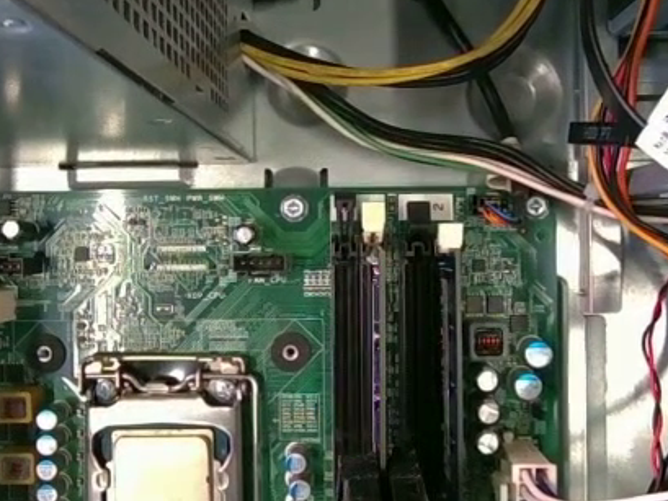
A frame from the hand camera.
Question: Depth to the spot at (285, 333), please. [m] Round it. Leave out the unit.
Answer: 0.20

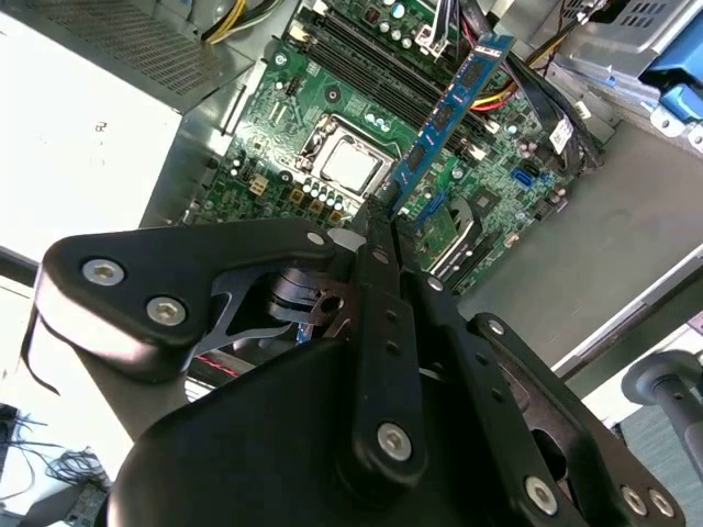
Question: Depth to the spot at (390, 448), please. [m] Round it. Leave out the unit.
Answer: 0.06

